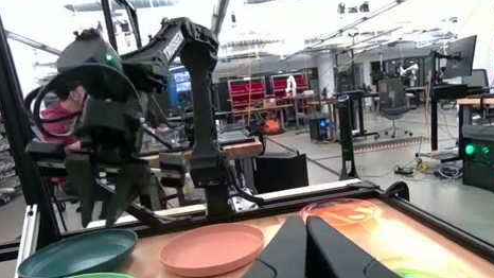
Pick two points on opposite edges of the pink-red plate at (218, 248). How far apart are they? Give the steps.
Physical size ~ 18.8 cm
Edge pixels: (161, 260), (263, 240)
Size in the image = sqrt((263 - 161)**2 + (260 - 240)**2) = 104 px
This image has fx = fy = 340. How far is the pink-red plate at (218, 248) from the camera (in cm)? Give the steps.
Depth = focal length * physical size / size in the image = 340 * 18.8 / 104 = 61.5 cm
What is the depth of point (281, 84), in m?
5.018
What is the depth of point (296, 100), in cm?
502.4
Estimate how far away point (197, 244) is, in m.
0.676
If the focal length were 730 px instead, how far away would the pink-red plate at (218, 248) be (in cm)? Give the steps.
Depth = focal length * physical size / size in the image = 730 * 18.8 / 104 = 132.0 cm
